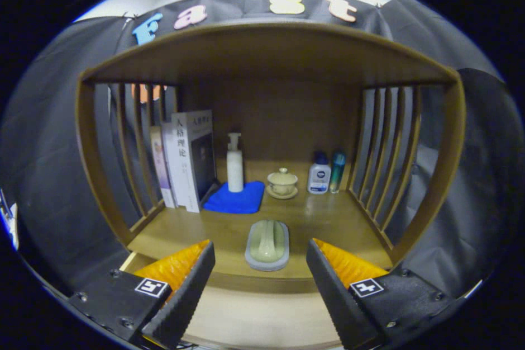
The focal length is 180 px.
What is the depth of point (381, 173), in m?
0.344
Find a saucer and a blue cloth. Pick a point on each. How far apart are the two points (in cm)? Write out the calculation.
Saucer: at (287, 196), depth ≈ 47.9 cm
Blue cloth: at (225, 202), depth ≈ 43.6 cm
Difference across the image ≈ 15.9 cm
Depth difference = 47.9 − 43.6 = 4.3 cm
Total distance = √(difference across the image² + depth difference²) = √(15.9² + 4.3²) = 16.5 cm
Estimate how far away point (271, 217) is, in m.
0.408
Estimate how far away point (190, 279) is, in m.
0.081
